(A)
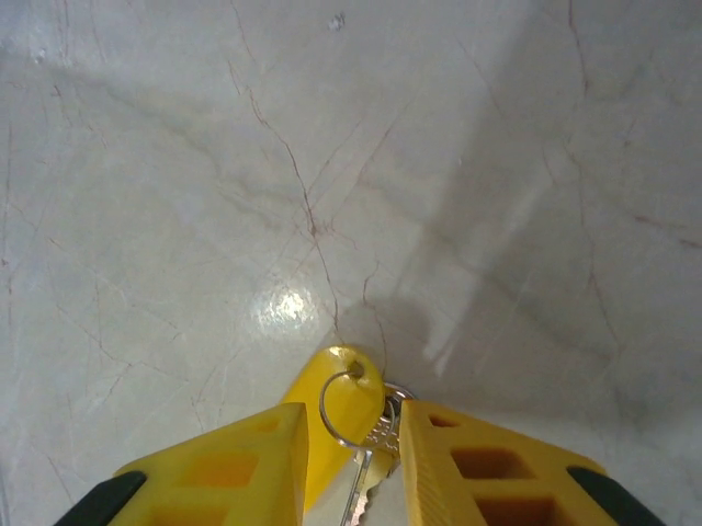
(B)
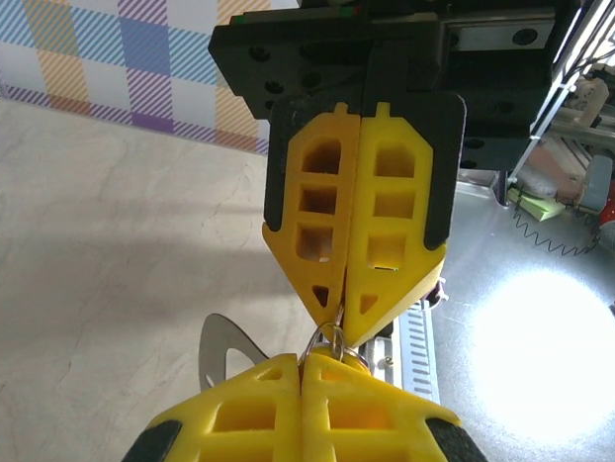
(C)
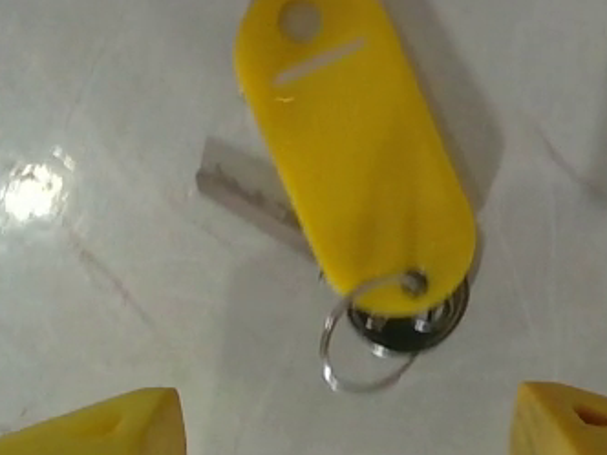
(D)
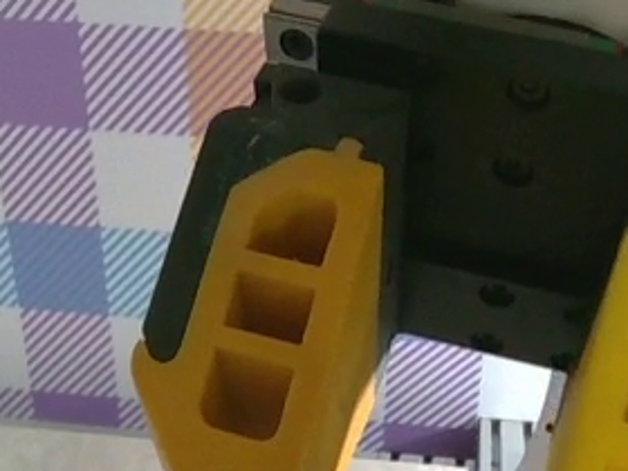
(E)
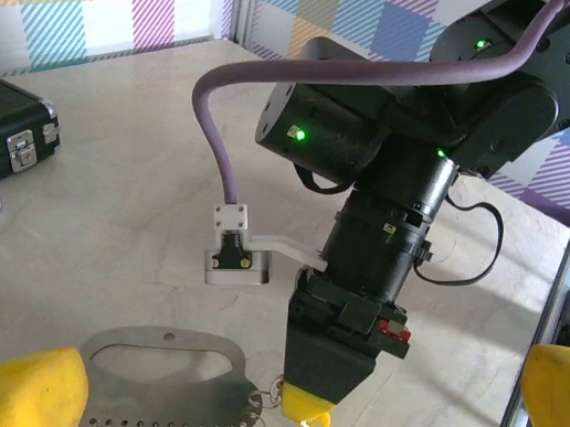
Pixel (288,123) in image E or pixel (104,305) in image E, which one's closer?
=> pixel (288,123) in image E
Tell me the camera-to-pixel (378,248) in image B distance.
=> 10.6 centimetres
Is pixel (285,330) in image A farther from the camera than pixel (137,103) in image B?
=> no
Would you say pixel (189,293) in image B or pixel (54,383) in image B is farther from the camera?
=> pixel (189,293) in image B
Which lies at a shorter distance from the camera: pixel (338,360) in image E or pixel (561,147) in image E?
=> pixel (338,360) in image E
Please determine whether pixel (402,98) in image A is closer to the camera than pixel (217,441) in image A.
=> no
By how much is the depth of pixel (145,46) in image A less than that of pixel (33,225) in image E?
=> 27.2 centimetres
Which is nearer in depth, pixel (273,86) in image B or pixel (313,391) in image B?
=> pixel (313,391) in image B
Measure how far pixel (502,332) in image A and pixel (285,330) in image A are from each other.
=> 5.3 centimetres
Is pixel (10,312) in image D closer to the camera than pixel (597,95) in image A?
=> no
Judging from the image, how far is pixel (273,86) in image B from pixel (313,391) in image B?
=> 9.9 centimetres
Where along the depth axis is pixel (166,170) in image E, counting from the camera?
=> 51.2 centimetres
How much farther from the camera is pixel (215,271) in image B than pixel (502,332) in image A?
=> 39.9 centimetres
